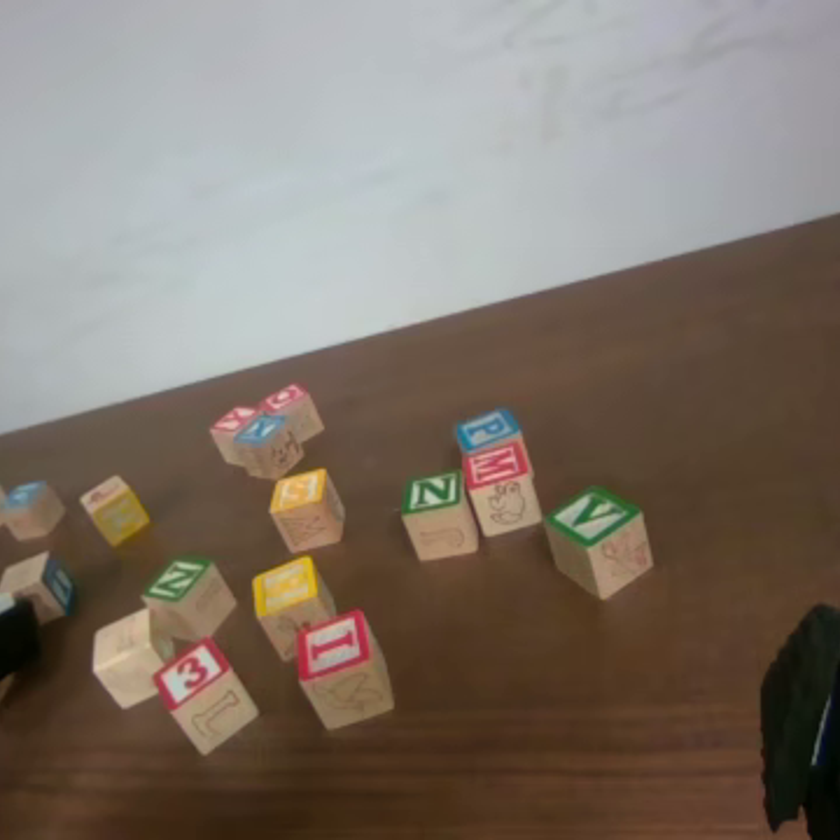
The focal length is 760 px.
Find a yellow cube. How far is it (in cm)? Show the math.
Position in the image: (115, 509)
Edges: (100, 487), (132, 535)
Size in the image = sqrt((132 - 100)^2 + (535 - 487)^2) = 58 px
Real size: about 3.9 cm
Depth = focal length * real size / size in the image = 760 * 3.9 / 58 = 51.1 cm
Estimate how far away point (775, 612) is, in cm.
28.2
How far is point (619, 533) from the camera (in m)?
0.305
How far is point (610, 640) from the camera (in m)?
0.299
